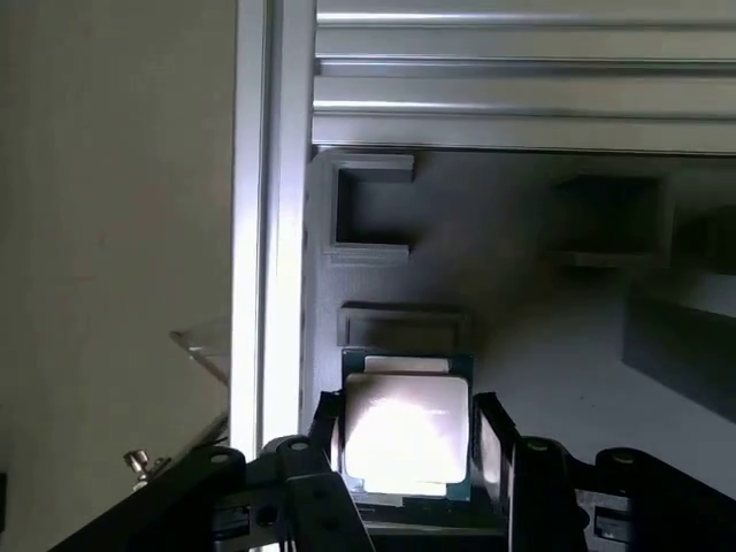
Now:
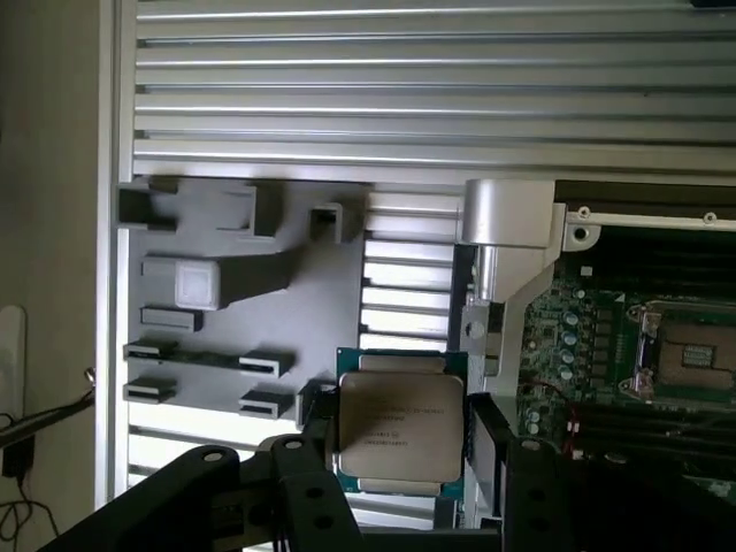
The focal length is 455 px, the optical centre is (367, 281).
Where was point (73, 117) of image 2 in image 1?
[44, 97]
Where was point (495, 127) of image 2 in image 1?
out of view
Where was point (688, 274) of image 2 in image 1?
out of view
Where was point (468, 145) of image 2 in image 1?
out of view
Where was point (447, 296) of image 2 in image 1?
out of view
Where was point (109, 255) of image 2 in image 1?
[257, 303]
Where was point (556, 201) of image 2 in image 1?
out of view
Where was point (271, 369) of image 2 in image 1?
hidden
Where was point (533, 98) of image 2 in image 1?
out of view
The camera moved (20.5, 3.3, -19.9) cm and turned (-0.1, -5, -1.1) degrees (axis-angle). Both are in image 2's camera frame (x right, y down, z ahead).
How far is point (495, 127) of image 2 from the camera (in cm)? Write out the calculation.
Same point in image 1: out of view, so can't triangulate
Depth by eye ≈ 35.3 cm
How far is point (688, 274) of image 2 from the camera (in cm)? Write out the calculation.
Same point in image 1: out of view, so can't triangulate
Depth by eye ≈ 32.2 cm
